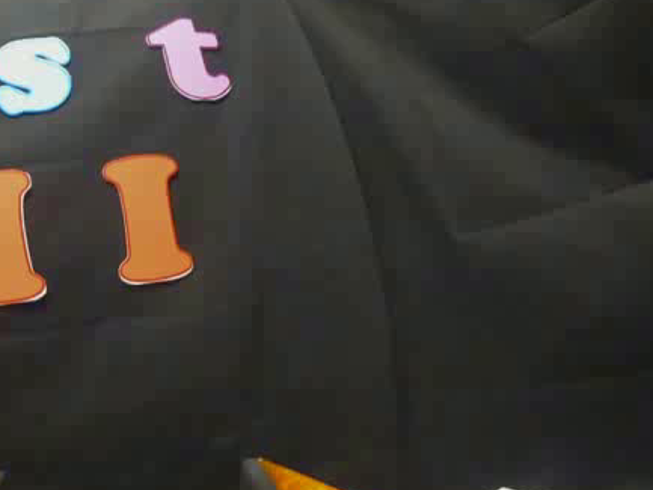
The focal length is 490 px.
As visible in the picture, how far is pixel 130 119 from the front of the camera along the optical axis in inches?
42.90

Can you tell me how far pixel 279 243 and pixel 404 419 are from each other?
66.3cm

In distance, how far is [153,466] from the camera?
101.3 centimetres

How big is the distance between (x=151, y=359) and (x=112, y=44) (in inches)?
37.32

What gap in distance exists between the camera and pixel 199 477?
106.6cm

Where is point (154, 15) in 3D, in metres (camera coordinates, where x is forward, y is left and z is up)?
(1.192, 0.421, 0.765)

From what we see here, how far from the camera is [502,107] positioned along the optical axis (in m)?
1.037

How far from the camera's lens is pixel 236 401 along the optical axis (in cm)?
111.7

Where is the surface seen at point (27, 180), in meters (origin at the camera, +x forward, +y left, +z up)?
(0.934, 0.657, 0.180)

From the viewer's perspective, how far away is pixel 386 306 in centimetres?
131.4

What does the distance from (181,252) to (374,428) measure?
2.509ft

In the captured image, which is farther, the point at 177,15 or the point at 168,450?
the point at 177,15

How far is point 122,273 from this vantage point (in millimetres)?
1023

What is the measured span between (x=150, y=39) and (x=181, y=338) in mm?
916

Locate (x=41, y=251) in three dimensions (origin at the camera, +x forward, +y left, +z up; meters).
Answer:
(0.936, 0.620, -0.012)

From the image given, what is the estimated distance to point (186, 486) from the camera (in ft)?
3.444

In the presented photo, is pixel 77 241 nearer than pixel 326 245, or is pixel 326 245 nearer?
pixel 77 241

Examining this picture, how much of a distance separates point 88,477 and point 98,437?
13.2cm

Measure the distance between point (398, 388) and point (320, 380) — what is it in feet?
0.808

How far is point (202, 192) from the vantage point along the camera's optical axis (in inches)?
45.37

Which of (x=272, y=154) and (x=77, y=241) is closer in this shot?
(x=77, y=241)
